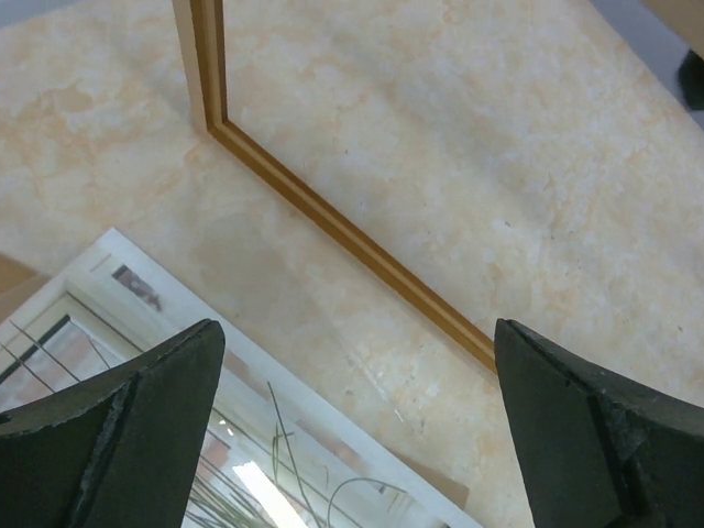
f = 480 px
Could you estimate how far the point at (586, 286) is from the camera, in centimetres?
49.6

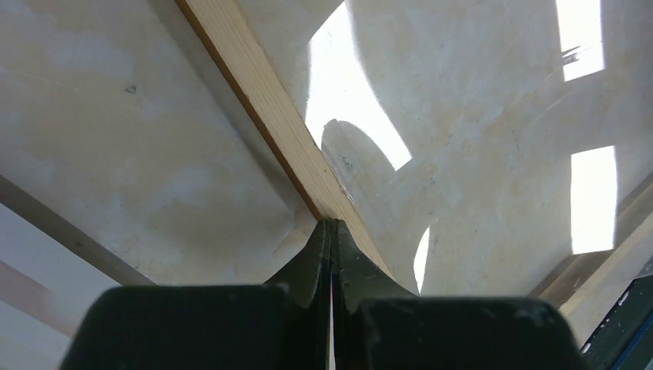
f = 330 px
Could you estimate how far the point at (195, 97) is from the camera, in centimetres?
13.5

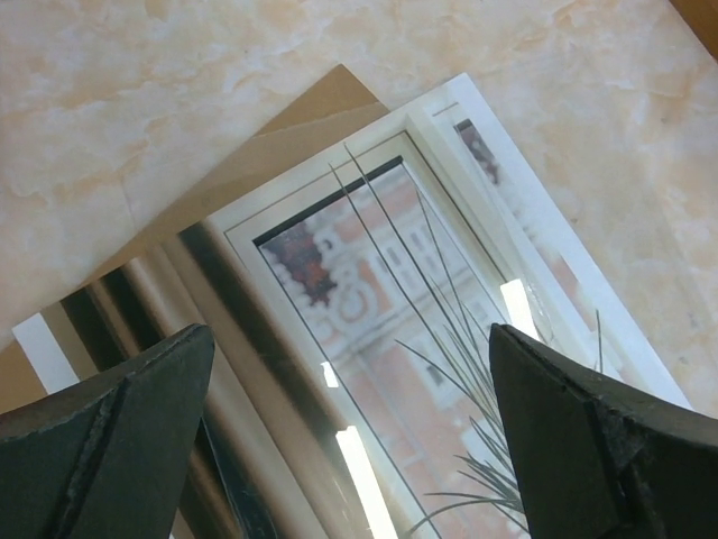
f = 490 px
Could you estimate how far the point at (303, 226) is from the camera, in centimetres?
27.5

